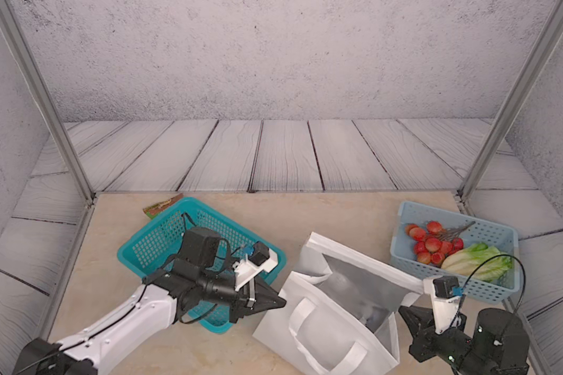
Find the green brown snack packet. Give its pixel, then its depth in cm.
(150, 211), 117.5 cm
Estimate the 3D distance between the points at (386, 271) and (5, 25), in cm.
93.4
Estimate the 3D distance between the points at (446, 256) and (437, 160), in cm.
32.1
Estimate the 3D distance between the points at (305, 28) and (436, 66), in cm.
33.6
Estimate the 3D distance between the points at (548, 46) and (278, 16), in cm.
61.0
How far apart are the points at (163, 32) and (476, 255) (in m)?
0.935
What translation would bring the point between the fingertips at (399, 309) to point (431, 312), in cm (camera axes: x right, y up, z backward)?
1.6, 1.7, 10.4
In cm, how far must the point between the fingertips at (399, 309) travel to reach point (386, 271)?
10.7
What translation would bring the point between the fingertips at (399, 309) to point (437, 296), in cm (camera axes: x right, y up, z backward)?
2.4, 4.6, 10.9
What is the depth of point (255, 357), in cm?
89.5
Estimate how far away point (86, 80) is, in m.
0.992
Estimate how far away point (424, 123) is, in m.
1.091
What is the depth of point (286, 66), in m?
0.972
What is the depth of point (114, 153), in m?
1.162
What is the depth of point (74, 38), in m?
0.913
